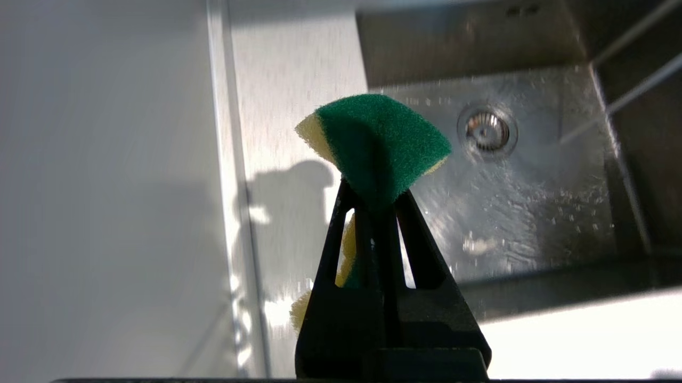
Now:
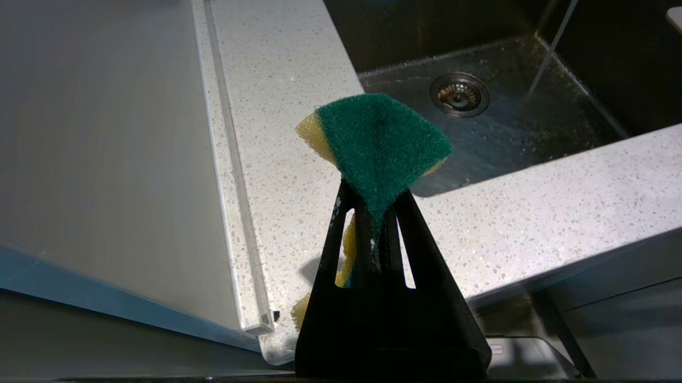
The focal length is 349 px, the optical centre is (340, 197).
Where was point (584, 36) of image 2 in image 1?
[638, 91]
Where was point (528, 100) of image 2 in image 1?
[556, 148]
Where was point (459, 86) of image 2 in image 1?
[489, 118]
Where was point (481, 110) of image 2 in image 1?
[507, 151]
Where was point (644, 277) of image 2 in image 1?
hidden
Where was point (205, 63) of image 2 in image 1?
[227, 158]
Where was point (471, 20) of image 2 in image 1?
[522, 50]
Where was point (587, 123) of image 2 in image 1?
[606, 184]
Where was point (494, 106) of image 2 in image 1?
[519, 149]
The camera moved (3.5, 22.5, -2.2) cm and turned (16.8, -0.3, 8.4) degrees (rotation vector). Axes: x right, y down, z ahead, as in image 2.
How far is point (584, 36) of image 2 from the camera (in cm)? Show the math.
Match in image 1: (638, 91)
Lens distortion: small
With the camera's turn undone = (638, 91) rotated by (-16.8, 0.3, -8.4) degrees = (613, 156)
Shift in y = 156 - 36 = 120 px
Pixels from centre = 156 - 197 = -41 px
Depth = (focal length · move down - pixels from centre · move ahead) / shift = (349 · 22.5 - (-41) · (-2.2)) / 120 = (7852.5 - 90.2) / 120 = 7762.3 / 120 = 64.7 cm
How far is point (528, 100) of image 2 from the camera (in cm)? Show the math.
Match in image 1: (556, 148)
Lens distortion: small
With the camera's turn undone = (556, 148) rotated by (-16.8, 0.3, -8.4) degrees = (554, 220)
Shift in y = 220 - 100 = 120 px
Pixels from centre = 220 - 197 = 23 px
Depth = (focal length · move down - pixels from centre · move ahead) / shift = (349 · 22.5 - 23 · (-2.2)) / 120 = (7852.5 - (-50.6)) / 120 = 7903.1 / 120 = 65.9 cm
